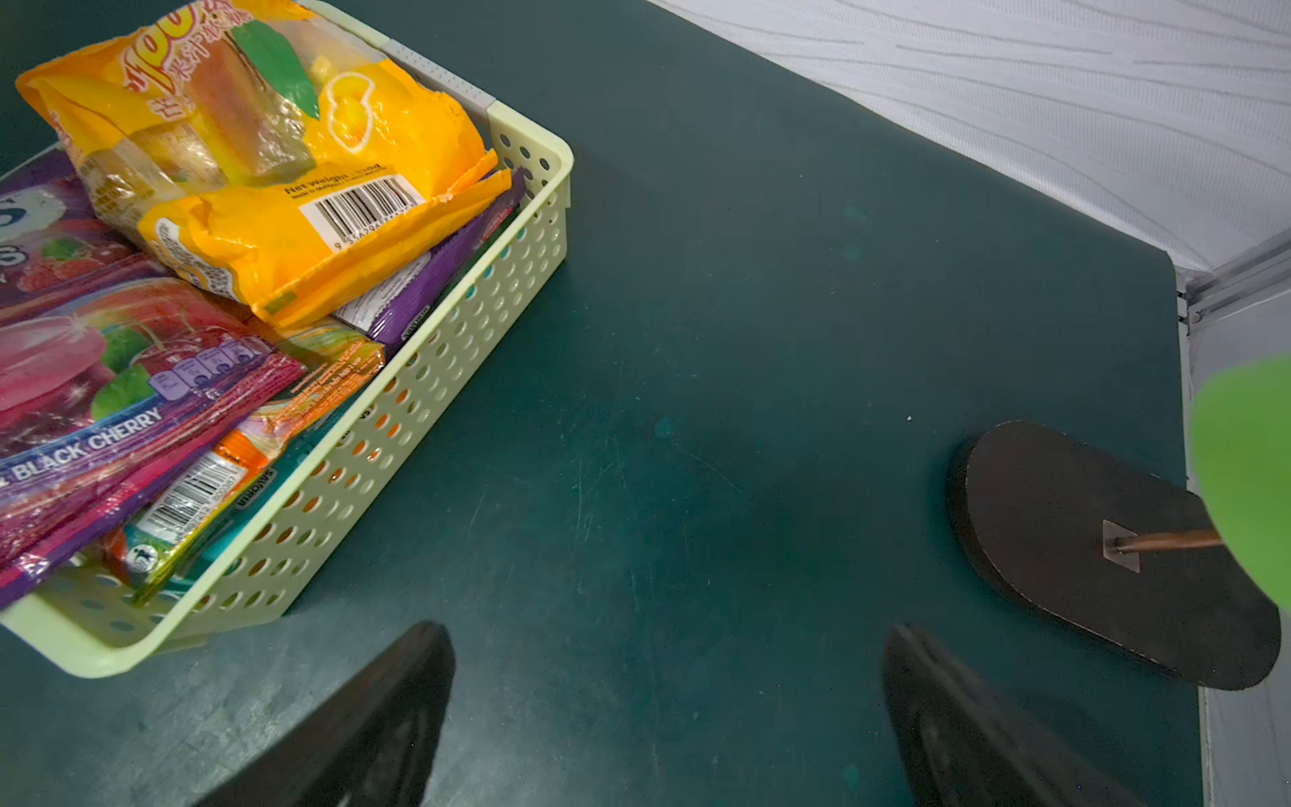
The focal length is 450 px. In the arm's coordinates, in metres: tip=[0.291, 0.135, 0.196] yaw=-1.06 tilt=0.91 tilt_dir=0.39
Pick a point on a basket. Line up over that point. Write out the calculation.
Basket: pixel (123, 629)
Where the gripper would land: (612, 632)
Offset right in the picture ≈ -0.191 m
Offset up in the picture ≈ 0.001 m
Picture right, in the arm's axes = (cos(yaw), sin(yaw)) = (cos(-1.06), sin(-1.06)) = (0.489, -0.872)
Picture up, in the arm's axes = (-sin(yaw), cos(yaw)) = (0.872, 0.489)
Move = offset right × picture right + offset up × picture up = -0.191 × (0.489, -0.872) + 0.001 × (0.872, 0.489) = (-0.093, 0.167) m
Goal = tip + move = (0.291, 0.135) + (-0.093, 0.167) = (0.198, 0.302) m
Length of the move = √((-0.093)² + 0.167²) = 0.191 m
Already lined up (within 0.02 m)? 0.191 ≥ 0.02, so no
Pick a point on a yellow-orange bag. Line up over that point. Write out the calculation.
Yellow-orange bag: pixel (257, 144)
Where the gripper would land: (612, 632)
Offset right in the picture ≈ -0.176 m
Offset up in the picture ≈ 0.183 m
Picture right, in the arm's axes = (cos(yaw), sin(yaw)) = (cos(-1.06), sin(-1.06)) = (0.489, -0.872)
Picture up, in the arm's axes = (-sin(yaw), cos(yaw)) = (0.872, 0.489)
Move = offset right × picture right + offset up × picture up = -0.176 × (0.489, -0.872) + 0.183 × (0.872, 0.489) = (0.074, 0.243) m
Goal = tip + move = (0.291, 0.135) + (0.074, 0.243) = (0.365, 0.378) m
Length of the move = √(0.074² + 0.243²) = 0.254 m
Already lined up (within 0.02 m)? 0.254 ≥ 0.02, so no
